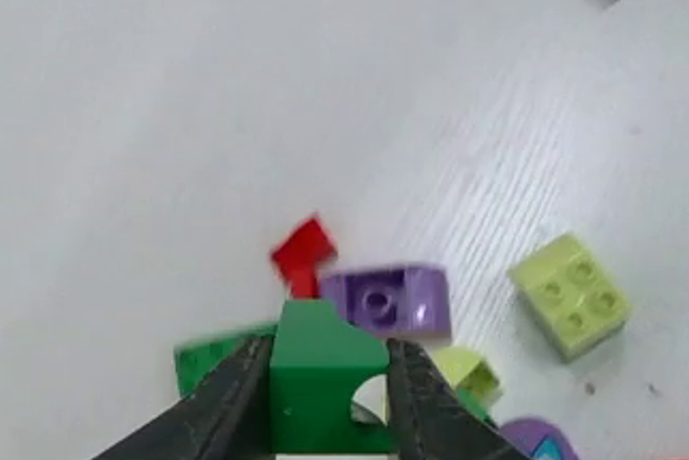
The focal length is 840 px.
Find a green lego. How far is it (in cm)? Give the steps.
Pixel: (580, 307)
Endpoints: (542, 249), (601, 338)
Size in the image = √((601 − 542)² + (338 − 249)²) = 107 px
Real size ≈ 4.6 cm
Depth = focal length × real size ÷ size in the image = 840 × 4.6 ÷ 107 = 36.1 cm
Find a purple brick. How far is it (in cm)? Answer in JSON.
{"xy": [386, 300], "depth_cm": 39.0}
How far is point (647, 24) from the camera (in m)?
0.42
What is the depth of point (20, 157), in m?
0.48
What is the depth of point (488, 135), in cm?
42.3
